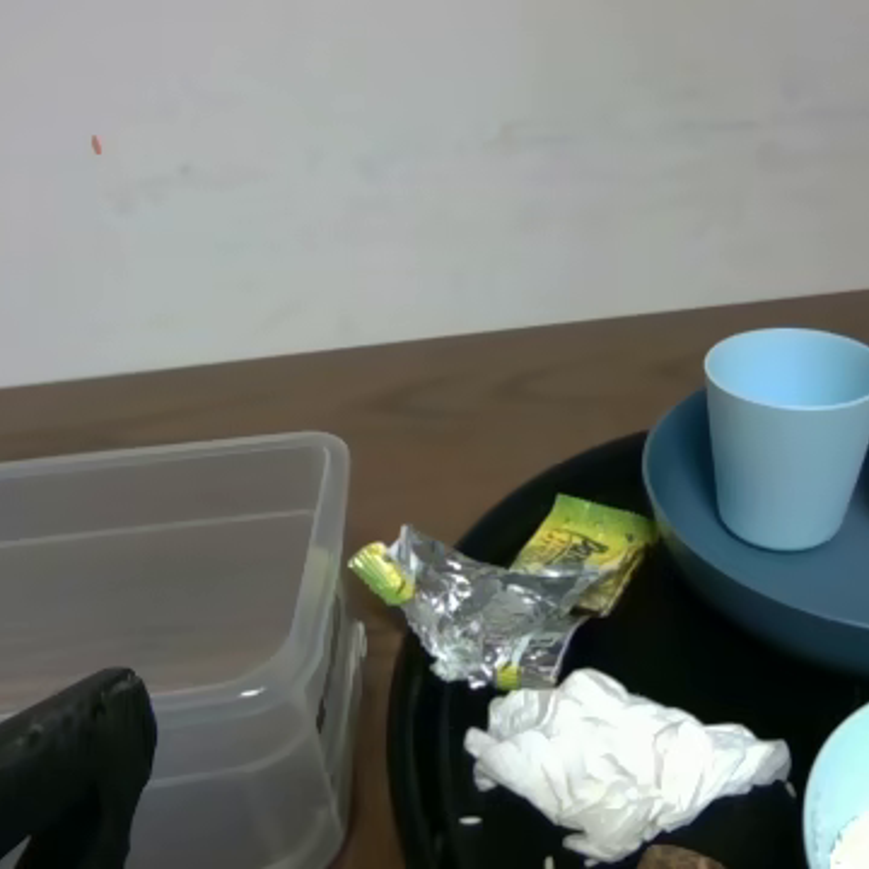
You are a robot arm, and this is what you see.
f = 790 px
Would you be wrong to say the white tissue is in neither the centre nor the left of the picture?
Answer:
no
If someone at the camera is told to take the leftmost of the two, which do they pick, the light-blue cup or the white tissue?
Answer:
the white tissue
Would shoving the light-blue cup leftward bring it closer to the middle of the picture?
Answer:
yes
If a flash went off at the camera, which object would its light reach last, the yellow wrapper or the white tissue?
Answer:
the yellow wrapper
